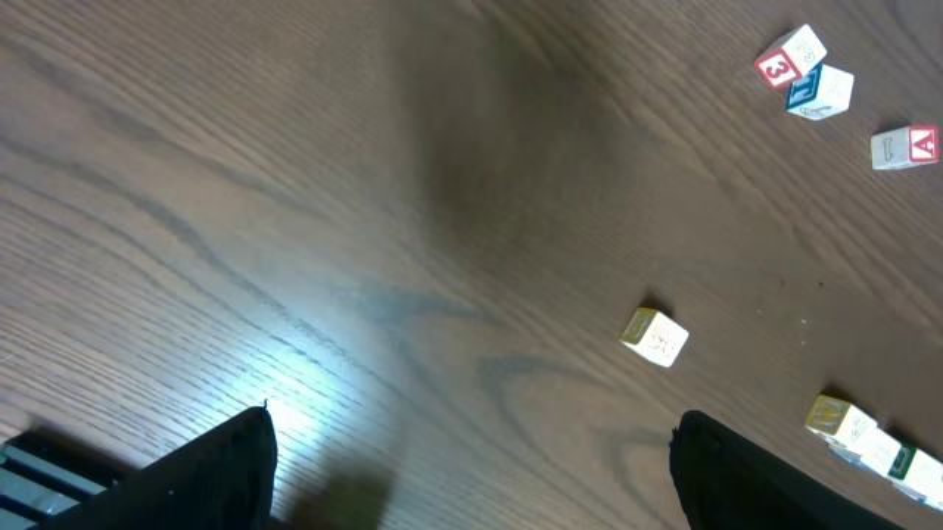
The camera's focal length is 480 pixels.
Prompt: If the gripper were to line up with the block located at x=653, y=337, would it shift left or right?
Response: right

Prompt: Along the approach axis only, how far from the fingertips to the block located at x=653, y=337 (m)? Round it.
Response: about 0.21 m

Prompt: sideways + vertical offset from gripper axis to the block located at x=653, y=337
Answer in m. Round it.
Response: 0.13 m to the right; 0.12 m down

